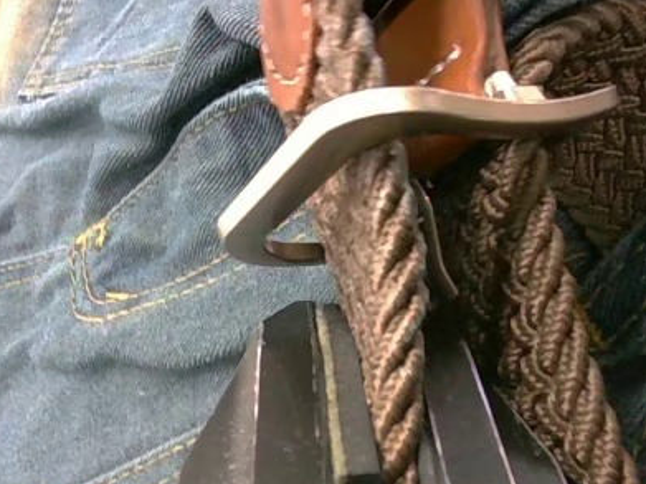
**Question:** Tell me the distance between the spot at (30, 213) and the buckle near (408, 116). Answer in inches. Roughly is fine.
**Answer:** distance from the spot at (30, 213) to the buckle near (408, 116) is roughly 7 inches

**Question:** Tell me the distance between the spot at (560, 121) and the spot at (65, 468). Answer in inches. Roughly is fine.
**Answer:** distance from the spot at (560, 121) to the spot at (65, 468) is roughly 6 inches

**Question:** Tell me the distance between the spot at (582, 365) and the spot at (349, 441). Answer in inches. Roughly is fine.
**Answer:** distance from the spot at (582, 365) to the spot at (349, 441) is roughly 1 inch

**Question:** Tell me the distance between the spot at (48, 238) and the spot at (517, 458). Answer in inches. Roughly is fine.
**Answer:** distance from the spot at (48, 238) to the spot at (517, 458) is roughly 7 inches

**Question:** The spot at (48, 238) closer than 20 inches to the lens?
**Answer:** yes

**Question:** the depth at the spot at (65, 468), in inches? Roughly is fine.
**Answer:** The camera sees the spot at (65, 468) at a depth of 6 inches.

